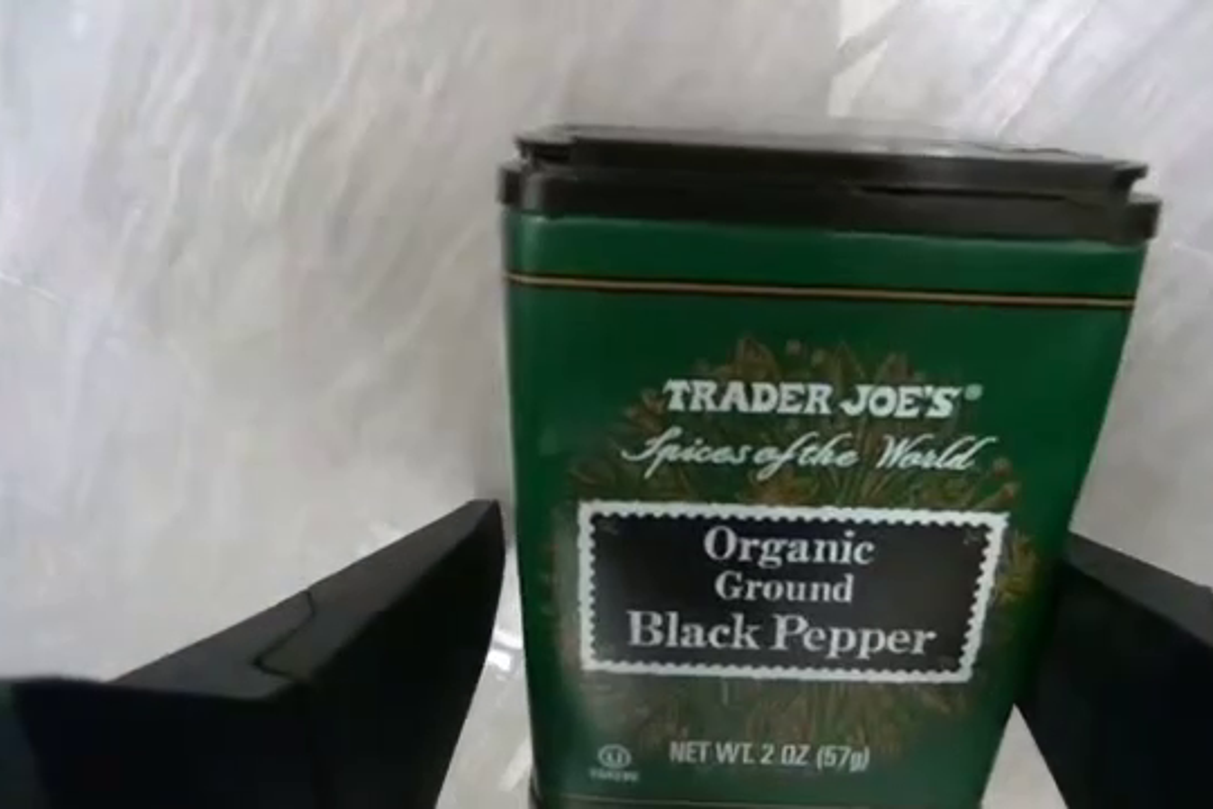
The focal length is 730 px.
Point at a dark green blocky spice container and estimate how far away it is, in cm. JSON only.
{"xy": [818, 313], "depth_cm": 6.2}
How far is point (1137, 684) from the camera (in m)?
0.072
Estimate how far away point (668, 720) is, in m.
0.078
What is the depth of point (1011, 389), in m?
0.065
